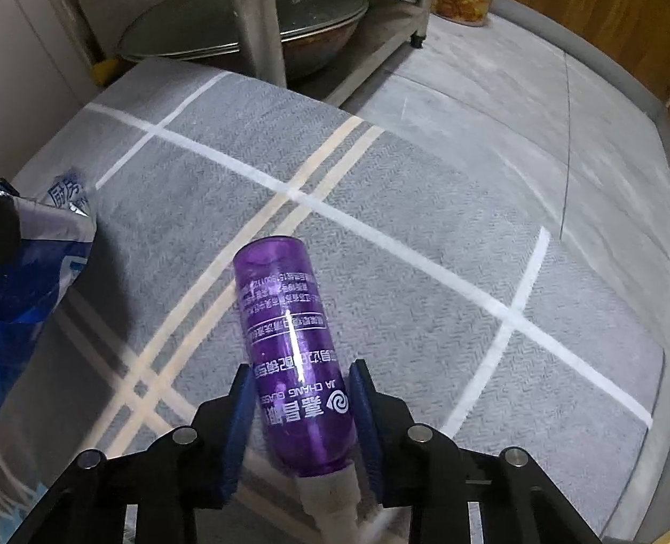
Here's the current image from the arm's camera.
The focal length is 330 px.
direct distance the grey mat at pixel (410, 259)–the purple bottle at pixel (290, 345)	7.4 cm
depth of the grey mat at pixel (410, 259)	15.4 cm
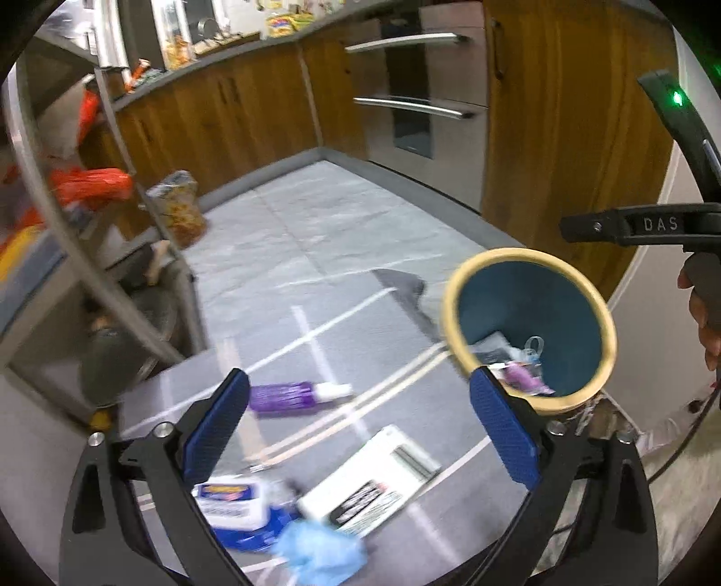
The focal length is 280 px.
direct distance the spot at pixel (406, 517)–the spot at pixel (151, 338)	43.5 cm
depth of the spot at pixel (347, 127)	106.7 cm
